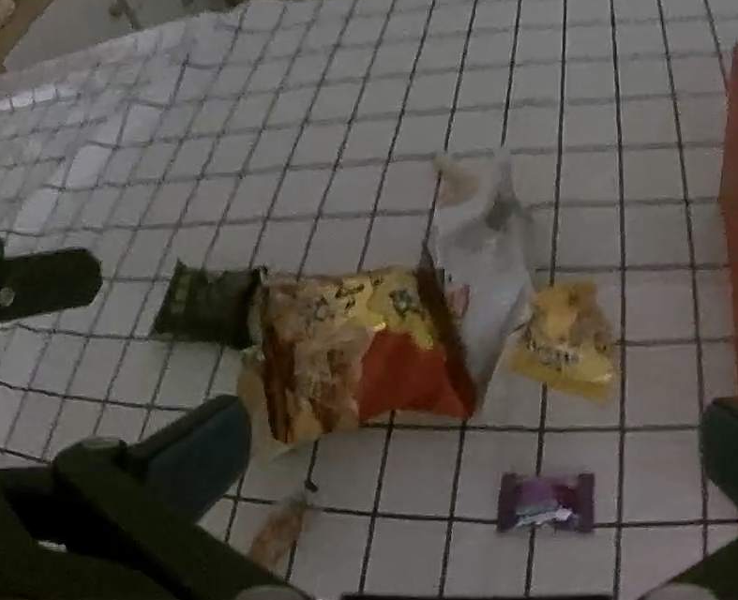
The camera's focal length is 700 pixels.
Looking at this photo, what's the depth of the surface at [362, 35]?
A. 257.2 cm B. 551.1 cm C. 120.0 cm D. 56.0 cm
D. 56.0 cm
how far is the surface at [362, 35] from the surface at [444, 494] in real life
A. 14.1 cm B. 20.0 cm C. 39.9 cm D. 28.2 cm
C. 39.9 cm
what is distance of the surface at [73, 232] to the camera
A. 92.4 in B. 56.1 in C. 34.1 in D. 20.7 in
D. 20.7 in
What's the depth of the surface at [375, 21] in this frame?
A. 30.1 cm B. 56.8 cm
B. 56.8 cm
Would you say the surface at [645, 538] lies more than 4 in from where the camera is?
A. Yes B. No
A. Yes
